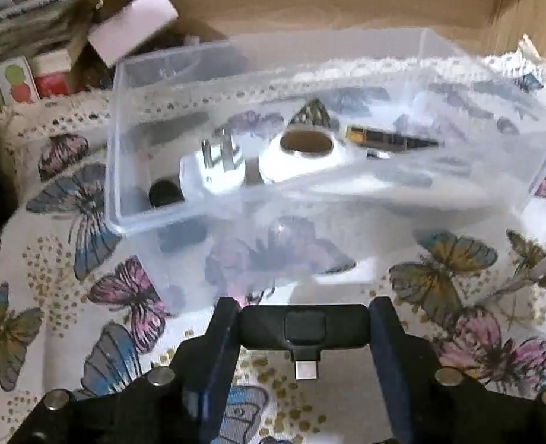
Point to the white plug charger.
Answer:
(217,170)
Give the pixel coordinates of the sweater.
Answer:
I don't see the sweater anywhere in the frame.
